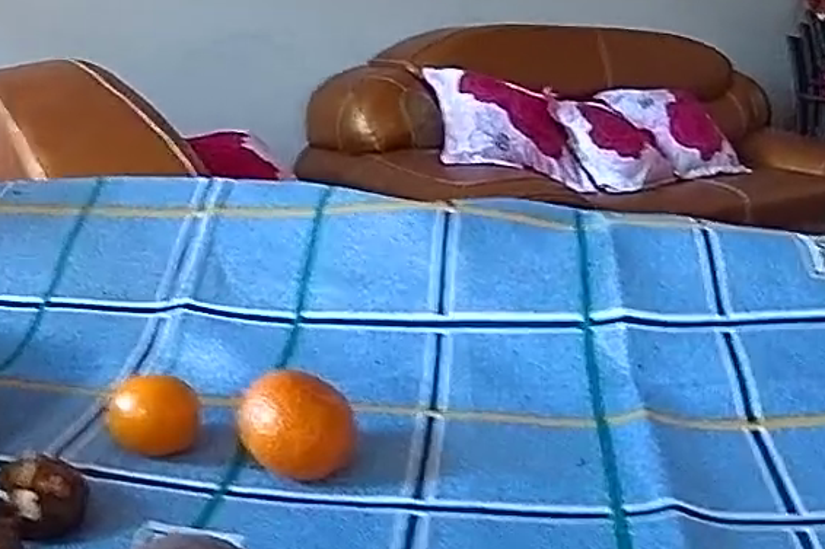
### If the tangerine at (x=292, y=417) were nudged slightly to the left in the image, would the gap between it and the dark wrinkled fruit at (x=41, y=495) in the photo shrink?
yes

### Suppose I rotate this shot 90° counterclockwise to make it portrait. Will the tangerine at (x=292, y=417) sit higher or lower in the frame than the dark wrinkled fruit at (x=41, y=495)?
higher

